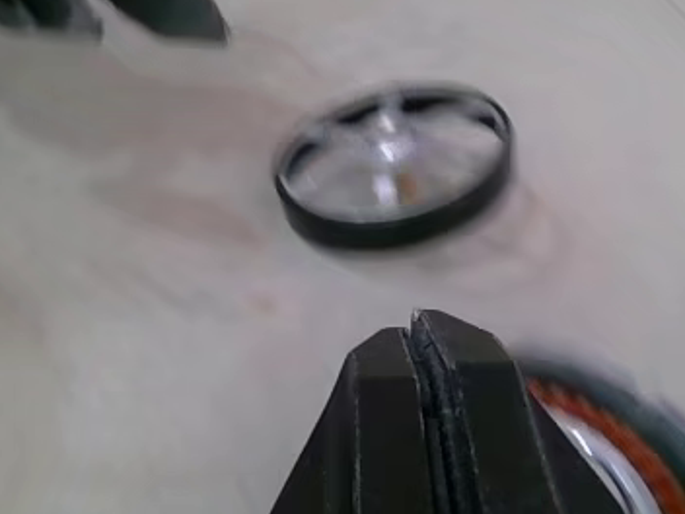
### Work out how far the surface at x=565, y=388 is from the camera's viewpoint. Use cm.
19.0 centimetres

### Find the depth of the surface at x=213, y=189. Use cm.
29.1 centimetres

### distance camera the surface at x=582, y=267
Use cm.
26.3 centimetres

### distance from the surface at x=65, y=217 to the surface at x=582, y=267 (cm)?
18.1 centimetres

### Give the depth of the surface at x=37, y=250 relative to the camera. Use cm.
25.5 centimetres

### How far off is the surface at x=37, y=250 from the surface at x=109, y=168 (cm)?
5.5 centimetres

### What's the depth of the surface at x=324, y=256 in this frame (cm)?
26.3 centimetres

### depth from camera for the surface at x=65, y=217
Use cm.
27.0 centimetres

